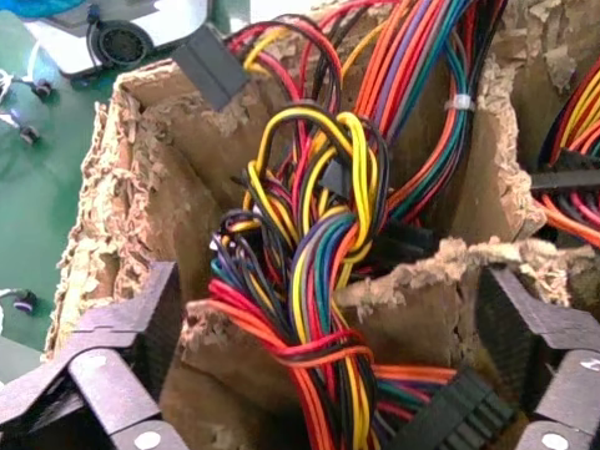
Distance of the spot at pixel <62, 74> from the lens? Measure in millimetres.
Answer:
roughly 2052 mm
Tell me the distance from the viewpoint to the spot at pixel <212, 205>. Measure in millimetres.
Answer:
roughly 234 mm
Can you tell if the spot at pixel <252, 111> is more than 300 mm away from the camera?
Answer:
no
Give me the direct distance from the spot at pixel <336, 424> to the spot at pixel <371, 44>. Measure in millimetres.
Answer:
roughly 119 mm
Next: the spot at pixel <275, 90> or the spot at pixel <336, 424>, which is closer to the camera?
Answer:
the spot at pixel <336, 424>
